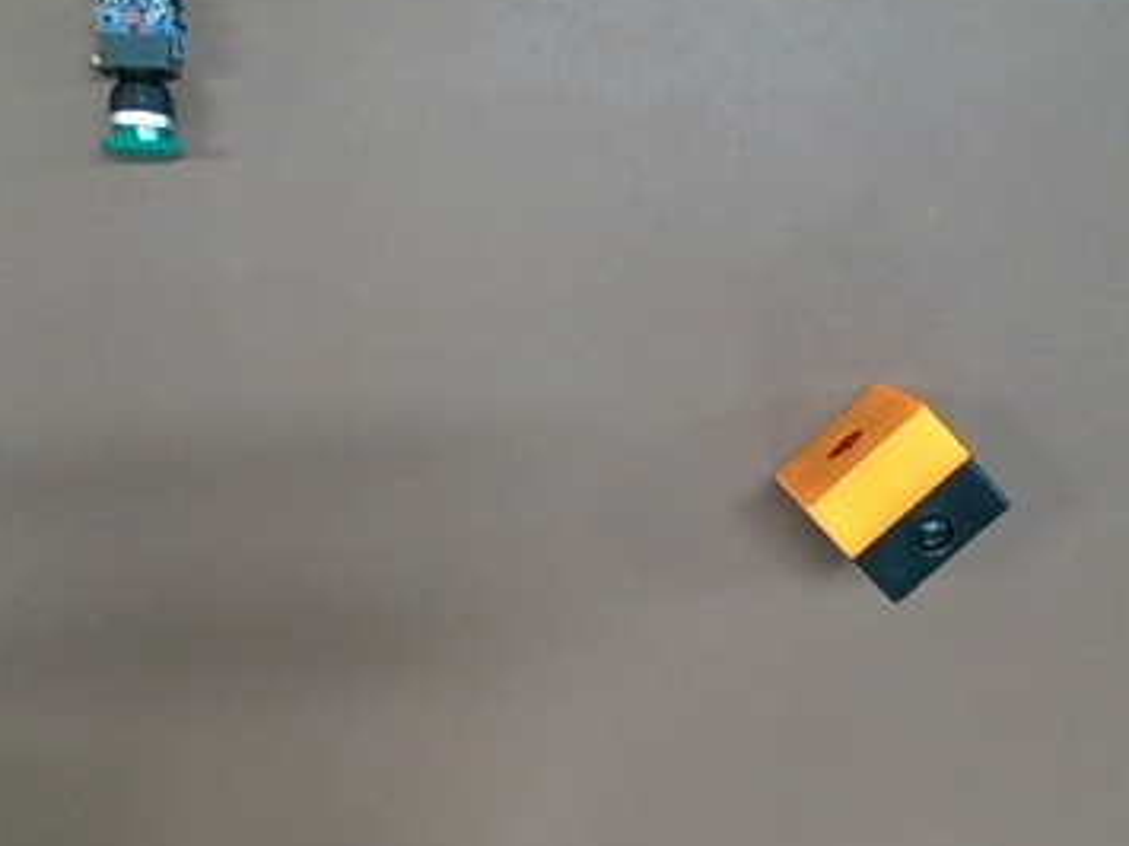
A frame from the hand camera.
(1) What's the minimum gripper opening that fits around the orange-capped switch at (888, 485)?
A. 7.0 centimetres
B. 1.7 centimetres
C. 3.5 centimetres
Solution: A
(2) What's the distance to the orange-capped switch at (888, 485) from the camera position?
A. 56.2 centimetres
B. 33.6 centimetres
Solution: A
